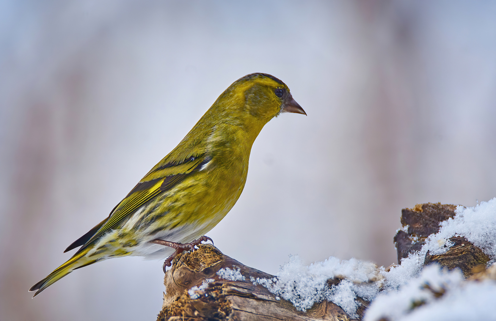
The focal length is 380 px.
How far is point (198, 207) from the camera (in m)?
0.123
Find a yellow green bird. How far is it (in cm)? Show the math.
Location: (186, 180)
Edges: (35, 295), (287, 86)
Apparent span = √((287 - 35)² + (295 - 86)²) = 327 px
Real span ≈ 11.6 cm
Distance = focal length × real span / apparent span = 380 × 11.6 / 327 = 13.5 cm
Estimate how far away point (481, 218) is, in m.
0.104
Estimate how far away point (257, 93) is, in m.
0.153
